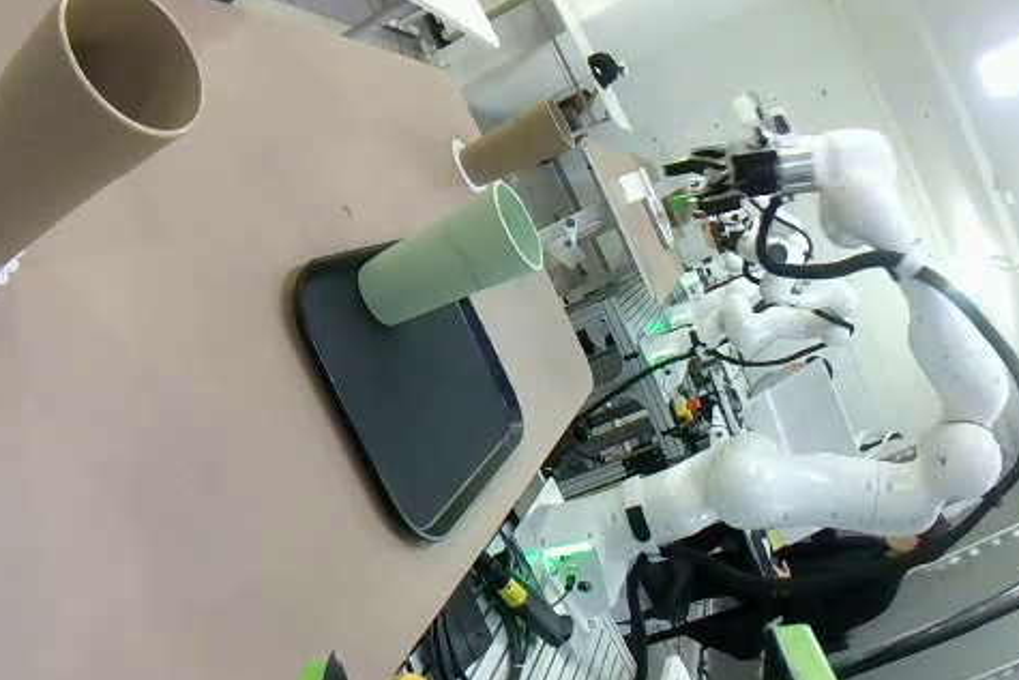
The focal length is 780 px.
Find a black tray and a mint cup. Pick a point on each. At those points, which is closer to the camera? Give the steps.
Black tray: pixel (419, 389), depth ≈ 73.9 cm
Mint cup: pixel (477, 249), depth ≈ 64.8 cm
Compare the depths: 64.8 < 73.9
Closer: mint cup
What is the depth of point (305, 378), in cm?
58.4
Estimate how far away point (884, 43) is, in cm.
428.4
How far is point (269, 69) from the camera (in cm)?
69.9
